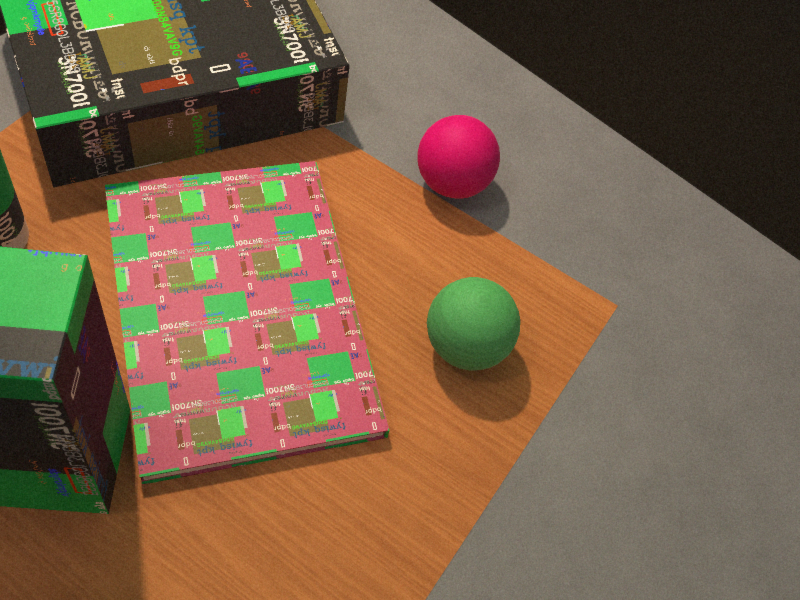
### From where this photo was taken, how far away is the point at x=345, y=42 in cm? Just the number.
71.3

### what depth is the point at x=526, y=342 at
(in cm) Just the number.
58.6

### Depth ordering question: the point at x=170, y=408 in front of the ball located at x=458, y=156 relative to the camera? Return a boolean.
true

